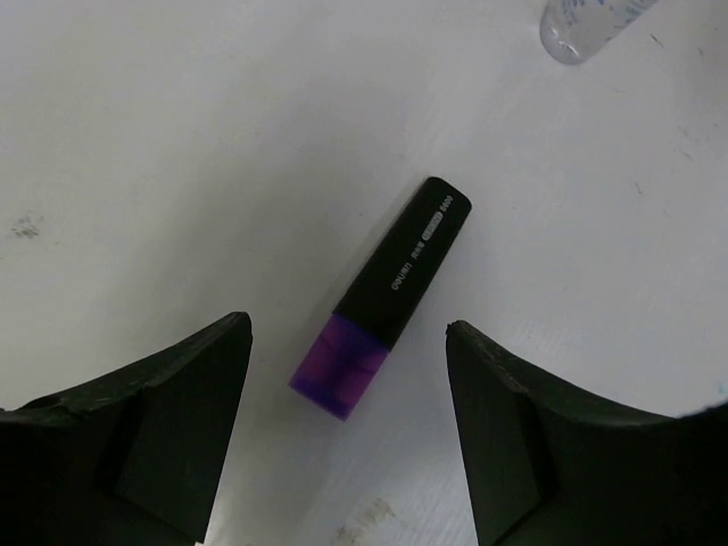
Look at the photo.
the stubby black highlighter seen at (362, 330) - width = 25 millimeters
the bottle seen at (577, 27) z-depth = 206 millimeters
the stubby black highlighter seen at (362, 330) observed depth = 167 millimeters
